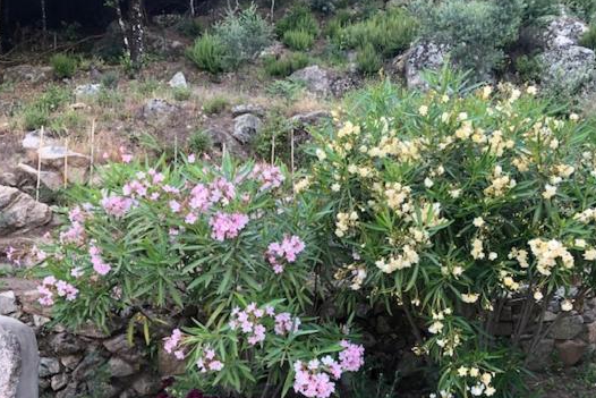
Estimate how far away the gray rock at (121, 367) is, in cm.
402.7
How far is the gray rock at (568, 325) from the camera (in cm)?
494.1
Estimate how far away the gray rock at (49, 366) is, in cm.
393.9
